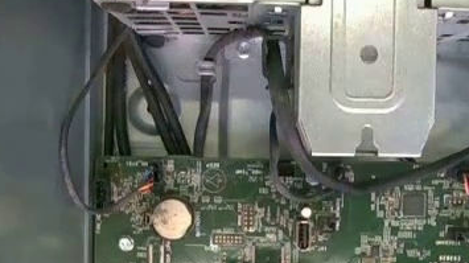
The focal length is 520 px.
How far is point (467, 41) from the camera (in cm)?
27.2
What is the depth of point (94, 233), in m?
0.27
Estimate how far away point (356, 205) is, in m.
0.27
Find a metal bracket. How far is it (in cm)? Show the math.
Position in the image: (366, 40)
Edge pixels: (296, 34), (435, 34)
Size in the image = 435 - 296 = 139 px
True size ≈ 4.9 cm
Depth = focal length · true size / size in the image = 520 · 4.9 / 139 = 18.3 cm
